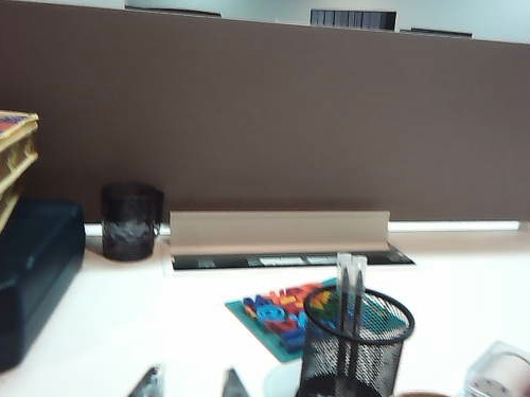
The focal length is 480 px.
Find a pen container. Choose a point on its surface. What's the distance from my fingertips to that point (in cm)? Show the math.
Where the fingertips would meet: at (192, 387), depth ≈ 9.5 cm
Pen container: at (347, 365), depth ≈ 37.7 cm
Forward = object depth − fingertip depth = 37.7 − 9.5 = 28.2 cm
Right of the fingertips ≈ 9.4 cm
Down from the fingertips ≈ 9.5 cm
Straight-line distance = √(forward² + right² + down²) = √(28.2² + 9.4² + 9.5²) = 31.2 cm
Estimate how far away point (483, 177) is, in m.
0.87
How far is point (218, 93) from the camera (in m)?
0.72
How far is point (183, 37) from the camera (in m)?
0.69
